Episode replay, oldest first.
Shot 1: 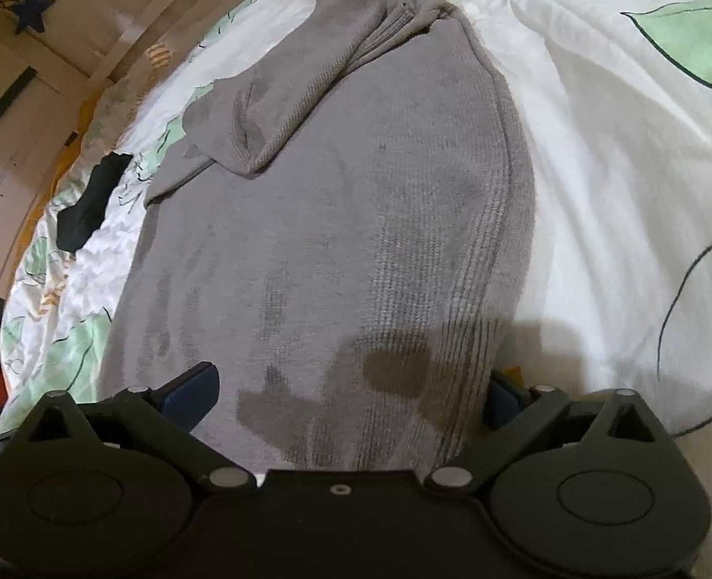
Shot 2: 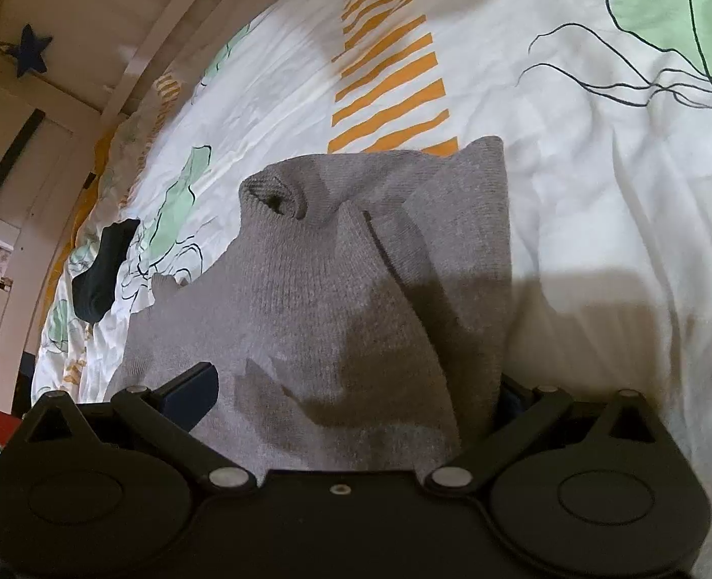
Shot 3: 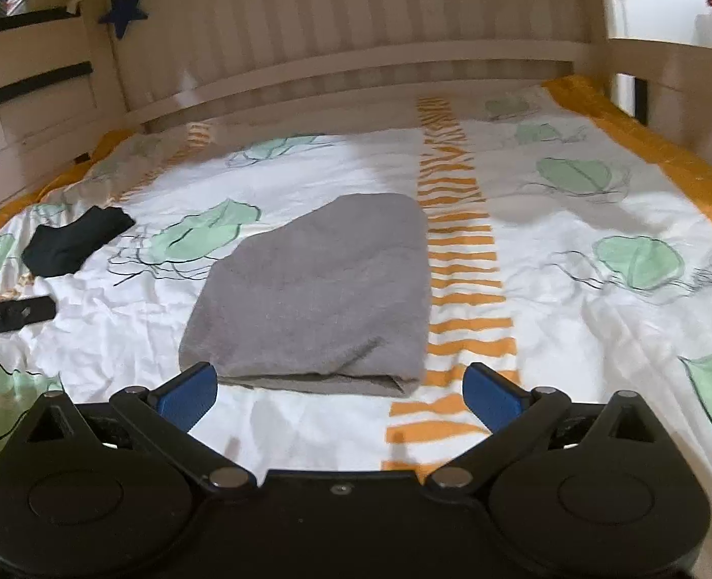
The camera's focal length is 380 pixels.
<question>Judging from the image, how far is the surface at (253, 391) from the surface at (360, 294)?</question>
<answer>About 0.114 metres.</answer>
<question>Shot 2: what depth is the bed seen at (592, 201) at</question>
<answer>Close to 0.109 metres.</answer>
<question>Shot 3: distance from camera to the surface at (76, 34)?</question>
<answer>0.929 metres or so.</answer>
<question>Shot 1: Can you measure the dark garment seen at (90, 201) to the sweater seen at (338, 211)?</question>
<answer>It comes to 0.744 metres.</answer>
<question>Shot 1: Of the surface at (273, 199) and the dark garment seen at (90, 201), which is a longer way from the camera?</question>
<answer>Farther: the dark garment seen at (90, 201)</answer>
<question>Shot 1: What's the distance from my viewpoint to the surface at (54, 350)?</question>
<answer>0.464 metres from the camera.</answer>
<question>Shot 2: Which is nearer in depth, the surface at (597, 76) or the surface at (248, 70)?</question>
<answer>The surface at (597, 76) is the nearer one.</answer>
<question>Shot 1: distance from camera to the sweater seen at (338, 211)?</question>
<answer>0.216 metres from the camera.</answer>
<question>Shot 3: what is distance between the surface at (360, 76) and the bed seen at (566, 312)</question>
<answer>Best guess: 1.134 metres.</answer>
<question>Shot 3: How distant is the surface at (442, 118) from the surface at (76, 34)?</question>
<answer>I get 1.459 metres.</answer>
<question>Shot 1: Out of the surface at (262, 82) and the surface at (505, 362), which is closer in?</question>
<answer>Closer: the surface at (505, 362)</answer>
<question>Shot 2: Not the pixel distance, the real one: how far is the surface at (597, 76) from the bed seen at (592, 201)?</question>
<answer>Somewhere around 0.062 metres.</answer>
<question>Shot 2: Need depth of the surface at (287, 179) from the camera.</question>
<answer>Its depth is about 0.194 metres.</answer>
